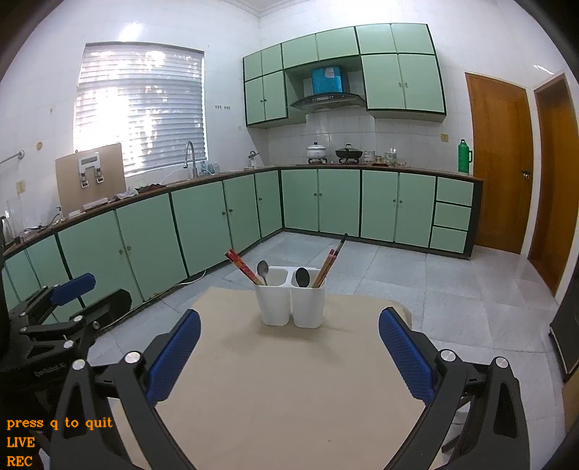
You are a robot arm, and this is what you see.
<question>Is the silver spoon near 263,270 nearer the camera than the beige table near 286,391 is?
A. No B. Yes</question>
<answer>A</answer>
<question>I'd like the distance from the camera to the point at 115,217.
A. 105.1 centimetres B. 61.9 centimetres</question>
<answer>A</answer>
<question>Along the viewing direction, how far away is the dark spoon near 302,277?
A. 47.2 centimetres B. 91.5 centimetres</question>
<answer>A</answer>
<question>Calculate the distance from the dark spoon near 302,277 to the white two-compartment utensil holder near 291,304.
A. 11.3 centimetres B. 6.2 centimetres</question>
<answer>B</answer>
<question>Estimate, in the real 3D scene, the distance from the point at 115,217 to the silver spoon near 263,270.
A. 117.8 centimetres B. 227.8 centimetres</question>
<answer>A</answer>
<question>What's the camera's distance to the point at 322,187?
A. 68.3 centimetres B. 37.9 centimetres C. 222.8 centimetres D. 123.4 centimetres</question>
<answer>C</answer>
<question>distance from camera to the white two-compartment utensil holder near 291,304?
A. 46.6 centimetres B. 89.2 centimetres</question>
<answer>A</answer>
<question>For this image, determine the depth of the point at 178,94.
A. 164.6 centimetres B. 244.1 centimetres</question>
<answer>A</answer>
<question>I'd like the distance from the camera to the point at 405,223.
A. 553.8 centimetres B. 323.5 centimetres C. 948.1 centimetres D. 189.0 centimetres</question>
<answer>D</answer>
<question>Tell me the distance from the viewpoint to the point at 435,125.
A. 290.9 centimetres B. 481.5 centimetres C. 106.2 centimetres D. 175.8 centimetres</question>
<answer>D</answer>
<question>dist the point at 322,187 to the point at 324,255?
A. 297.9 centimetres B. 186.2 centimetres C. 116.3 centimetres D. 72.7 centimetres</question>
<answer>D</answer>
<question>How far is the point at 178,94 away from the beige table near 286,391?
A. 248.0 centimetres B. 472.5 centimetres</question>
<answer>A</answer>
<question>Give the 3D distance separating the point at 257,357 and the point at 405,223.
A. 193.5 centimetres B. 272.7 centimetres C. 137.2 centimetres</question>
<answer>A</answer>
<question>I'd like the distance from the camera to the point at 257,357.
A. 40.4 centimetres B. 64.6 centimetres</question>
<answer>A</answer>
